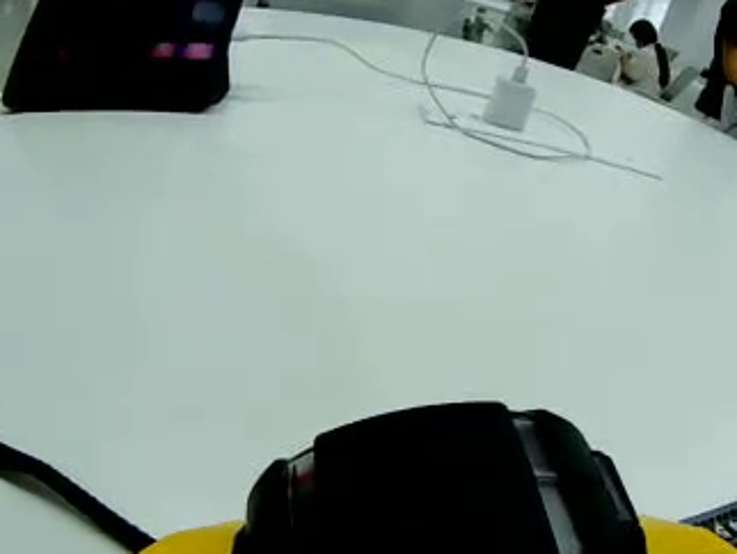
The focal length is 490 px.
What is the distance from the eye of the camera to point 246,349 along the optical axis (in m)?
0.198

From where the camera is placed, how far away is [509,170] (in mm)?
399

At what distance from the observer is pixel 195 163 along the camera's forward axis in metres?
0.315

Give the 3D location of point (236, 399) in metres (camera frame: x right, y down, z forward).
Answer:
(-0.051, 0.046, 0.177)

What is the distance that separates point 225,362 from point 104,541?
88mm

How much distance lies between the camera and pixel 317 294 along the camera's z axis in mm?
231

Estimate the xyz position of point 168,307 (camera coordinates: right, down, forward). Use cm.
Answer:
(-9.2, 1.3, 20.8)

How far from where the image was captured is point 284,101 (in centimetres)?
43.4

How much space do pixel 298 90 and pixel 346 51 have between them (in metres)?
0.231

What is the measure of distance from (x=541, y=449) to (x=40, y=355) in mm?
198

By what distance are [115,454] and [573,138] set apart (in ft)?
1.833

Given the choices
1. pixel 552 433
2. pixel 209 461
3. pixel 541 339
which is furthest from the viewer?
pixel 541 339

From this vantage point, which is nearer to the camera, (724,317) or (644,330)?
(644,330)

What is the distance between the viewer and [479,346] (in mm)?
220

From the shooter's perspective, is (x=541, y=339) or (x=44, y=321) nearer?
(x=44, y=321)

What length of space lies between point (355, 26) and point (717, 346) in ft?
2.743

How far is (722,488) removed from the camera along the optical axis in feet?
0.541

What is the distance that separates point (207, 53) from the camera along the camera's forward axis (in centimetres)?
37.6

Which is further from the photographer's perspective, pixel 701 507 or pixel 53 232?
pixel 53 232

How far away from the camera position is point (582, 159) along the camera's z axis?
0.477m

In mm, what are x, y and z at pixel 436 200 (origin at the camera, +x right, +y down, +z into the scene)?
(45, -53, 326)

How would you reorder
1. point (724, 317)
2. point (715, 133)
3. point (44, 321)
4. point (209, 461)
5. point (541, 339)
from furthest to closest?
point (715, 133) > point (724, 317) > point (541, 339) > point (44, 321) > point (209, 461)

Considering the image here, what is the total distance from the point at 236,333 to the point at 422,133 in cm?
28.8
